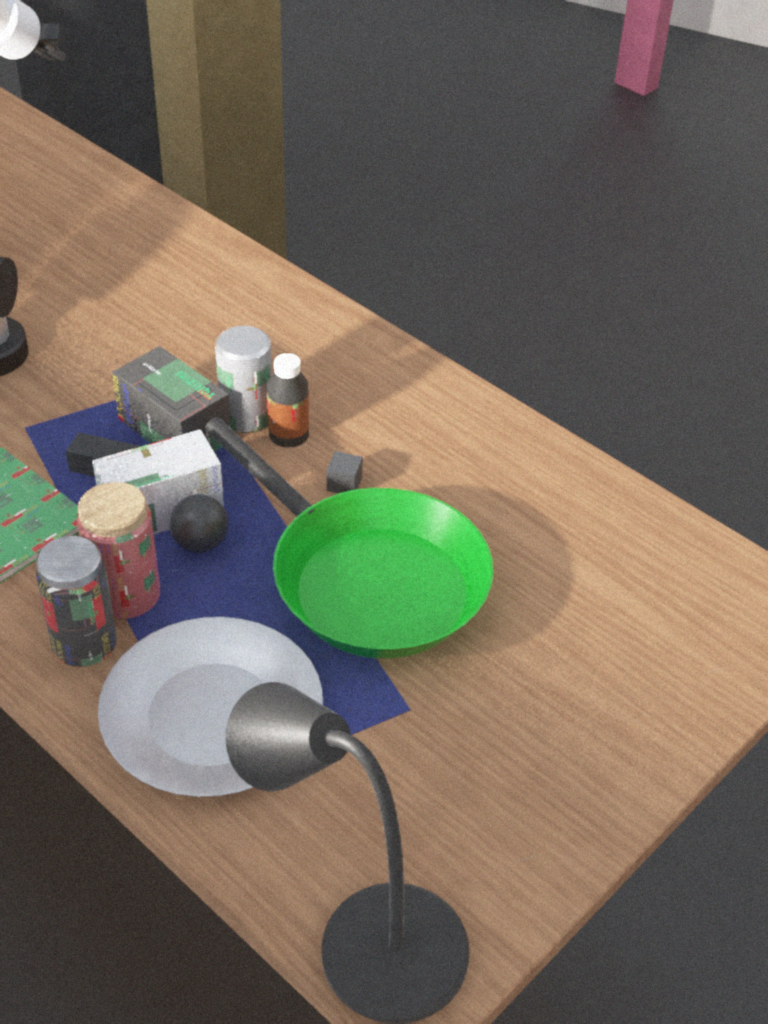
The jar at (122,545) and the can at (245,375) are 1 ft apart.
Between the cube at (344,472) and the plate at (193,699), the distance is 1 ft.
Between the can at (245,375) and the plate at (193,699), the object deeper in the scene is the can.
